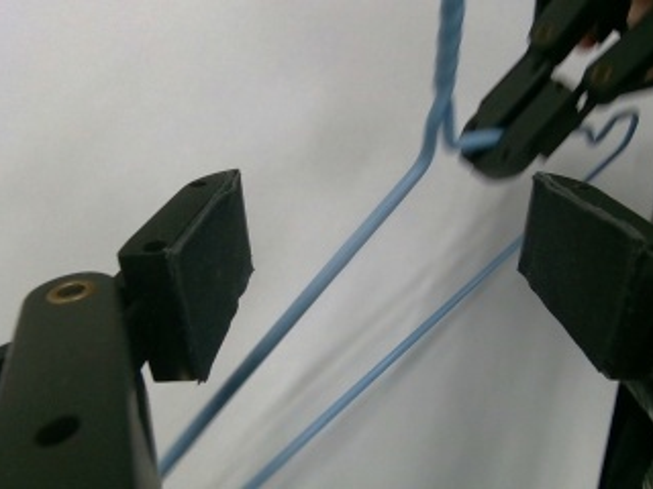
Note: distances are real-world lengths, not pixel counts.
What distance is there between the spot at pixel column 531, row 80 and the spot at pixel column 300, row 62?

194 millimetres

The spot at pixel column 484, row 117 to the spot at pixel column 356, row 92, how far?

164 millimetres

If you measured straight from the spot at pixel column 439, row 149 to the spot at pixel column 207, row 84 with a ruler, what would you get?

153 millimetres

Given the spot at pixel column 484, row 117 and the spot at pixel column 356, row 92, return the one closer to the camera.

The spot at pixel column 484, row 117

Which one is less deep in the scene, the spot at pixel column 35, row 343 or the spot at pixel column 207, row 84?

The spot at pixel column 35, row 343

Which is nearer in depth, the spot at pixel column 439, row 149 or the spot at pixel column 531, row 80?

The spot at pixel column 531, row 80

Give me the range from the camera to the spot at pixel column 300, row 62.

302 millimetres

